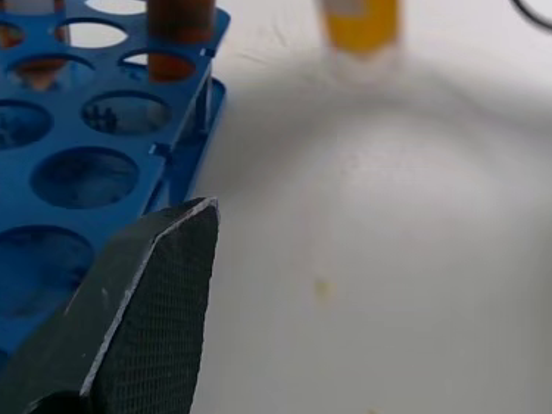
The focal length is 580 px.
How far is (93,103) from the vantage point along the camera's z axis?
20.5 cm

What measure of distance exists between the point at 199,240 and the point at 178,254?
0.41 inches

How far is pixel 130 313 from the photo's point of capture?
6.8cm

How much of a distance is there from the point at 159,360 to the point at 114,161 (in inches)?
4.76

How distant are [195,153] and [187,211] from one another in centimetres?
15.9

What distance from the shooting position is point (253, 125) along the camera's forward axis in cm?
28.3

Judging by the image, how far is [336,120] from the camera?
0.977 ft

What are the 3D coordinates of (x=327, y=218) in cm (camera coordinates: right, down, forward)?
(2.1, 0.5, 23.7)

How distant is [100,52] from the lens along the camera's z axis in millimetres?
230

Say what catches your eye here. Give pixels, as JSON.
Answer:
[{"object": "rack", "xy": [28, 252]}]

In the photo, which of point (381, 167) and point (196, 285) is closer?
point (196, 285)

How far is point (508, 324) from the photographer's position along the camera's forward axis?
20.3 centimetres

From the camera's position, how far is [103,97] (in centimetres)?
20.7

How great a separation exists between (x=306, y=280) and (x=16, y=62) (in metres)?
0.13

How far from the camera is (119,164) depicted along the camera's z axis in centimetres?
18.6

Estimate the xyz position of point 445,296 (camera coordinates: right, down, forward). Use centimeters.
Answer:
(6.2, 3.3, 21.0)

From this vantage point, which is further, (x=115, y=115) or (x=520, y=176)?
(x=520, y=176)

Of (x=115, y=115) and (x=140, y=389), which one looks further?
(x=115, y=115)
